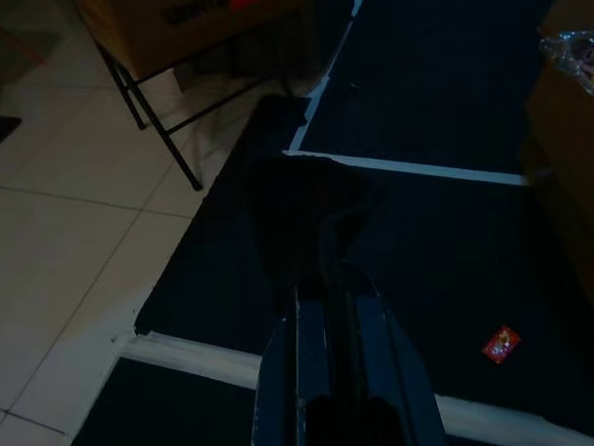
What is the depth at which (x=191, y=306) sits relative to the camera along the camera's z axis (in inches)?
36.82

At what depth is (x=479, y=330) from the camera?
78.8cm

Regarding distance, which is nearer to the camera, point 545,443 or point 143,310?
point 545,443

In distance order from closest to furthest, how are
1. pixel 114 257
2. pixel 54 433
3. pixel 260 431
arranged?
pixel 260 431
pixel 54 433
pixel 114 257

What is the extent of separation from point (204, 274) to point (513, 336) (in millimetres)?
682

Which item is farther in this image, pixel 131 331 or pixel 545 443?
pixel 131 331

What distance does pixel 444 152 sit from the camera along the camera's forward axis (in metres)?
1.113

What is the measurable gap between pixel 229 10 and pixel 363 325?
93.8cm

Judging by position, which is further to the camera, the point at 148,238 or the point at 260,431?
the point at 148,238

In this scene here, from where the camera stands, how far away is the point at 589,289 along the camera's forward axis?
30.78 inches

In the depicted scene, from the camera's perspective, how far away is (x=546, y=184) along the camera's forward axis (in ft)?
2.974

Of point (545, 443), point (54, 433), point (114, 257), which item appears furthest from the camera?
point (114, 257)

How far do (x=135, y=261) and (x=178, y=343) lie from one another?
291 mm

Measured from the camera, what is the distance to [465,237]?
3.050 ft

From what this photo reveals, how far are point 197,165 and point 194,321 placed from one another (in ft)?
1.737

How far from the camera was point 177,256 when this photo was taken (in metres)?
1.036

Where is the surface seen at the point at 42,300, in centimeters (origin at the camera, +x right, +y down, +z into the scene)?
(-64.9, 19.9, 103.3)

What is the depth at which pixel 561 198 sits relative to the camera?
2.782 ft

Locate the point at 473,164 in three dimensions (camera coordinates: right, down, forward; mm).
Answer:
(466, -153, 1068)

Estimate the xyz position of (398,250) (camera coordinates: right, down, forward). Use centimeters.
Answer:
(23.5, 6.5, 93.7)

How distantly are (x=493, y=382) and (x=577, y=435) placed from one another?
13.6 centimetres

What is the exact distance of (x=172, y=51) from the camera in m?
0.852

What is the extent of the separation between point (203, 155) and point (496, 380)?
990mm
